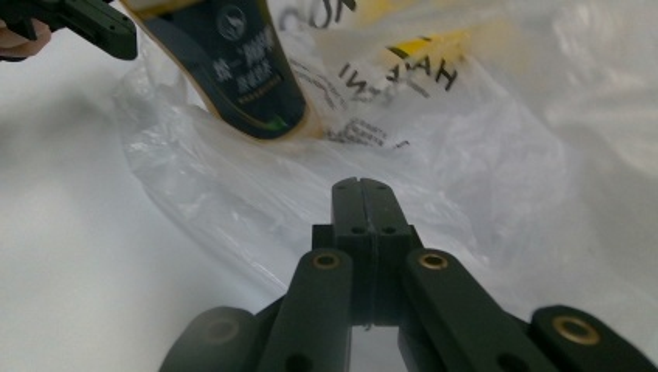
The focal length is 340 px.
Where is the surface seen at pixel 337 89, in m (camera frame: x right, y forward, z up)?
(0.006, 0.236, 0.068)

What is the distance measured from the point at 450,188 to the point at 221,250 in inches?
5.38

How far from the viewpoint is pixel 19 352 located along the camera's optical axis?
0.184 m

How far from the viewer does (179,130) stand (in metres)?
0.251

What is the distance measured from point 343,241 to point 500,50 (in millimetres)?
211

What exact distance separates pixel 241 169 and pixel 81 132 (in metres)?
0.175

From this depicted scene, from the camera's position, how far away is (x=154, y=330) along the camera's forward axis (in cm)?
17.2

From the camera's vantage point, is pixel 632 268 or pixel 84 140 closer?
pixel 632 268

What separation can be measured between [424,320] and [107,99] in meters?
0.350

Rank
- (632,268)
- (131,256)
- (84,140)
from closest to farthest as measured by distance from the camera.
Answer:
1. (632,268)
2. (131,256)
3. (84,140)

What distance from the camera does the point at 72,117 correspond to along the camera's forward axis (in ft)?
1.005

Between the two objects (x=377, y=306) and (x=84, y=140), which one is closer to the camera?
(x=377, y=306)

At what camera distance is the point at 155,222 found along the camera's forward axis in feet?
0.700

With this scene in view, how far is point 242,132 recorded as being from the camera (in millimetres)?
180

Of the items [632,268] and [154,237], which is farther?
[154,237]

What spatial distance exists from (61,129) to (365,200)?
1.074 feet

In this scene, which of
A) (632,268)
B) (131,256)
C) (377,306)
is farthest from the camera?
(131,256)

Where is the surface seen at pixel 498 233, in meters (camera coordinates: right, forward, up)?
(0.088, 0.174, -0.025)

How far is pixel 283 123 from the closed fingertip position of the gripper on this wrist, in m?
0.086

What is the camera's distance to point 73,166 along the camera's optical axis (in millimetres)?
265

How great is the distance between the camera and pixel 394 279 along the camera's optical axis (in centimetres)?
7.8

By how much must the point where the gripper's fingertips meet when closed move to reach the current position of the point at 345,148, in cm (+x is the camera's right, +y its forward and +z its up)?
(0.2, 11.1, 3.1)

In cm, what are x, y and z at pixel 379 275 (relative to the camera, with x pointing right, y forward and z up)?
(1.2, 7.8, -2.1)

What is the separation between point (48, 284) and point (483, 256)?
0.254 m

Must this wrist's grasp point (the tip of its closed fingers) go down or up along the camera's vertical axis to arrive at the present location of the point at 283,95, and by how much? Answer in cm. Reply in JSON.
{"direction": "up", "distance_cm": 5.3}

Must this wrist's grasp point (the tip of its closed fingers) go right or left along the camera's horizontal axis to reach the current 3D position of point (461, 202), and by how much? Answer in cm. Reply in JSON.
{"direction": "right", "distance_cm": 6.6}

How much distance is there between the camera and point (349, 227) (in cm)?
8.1
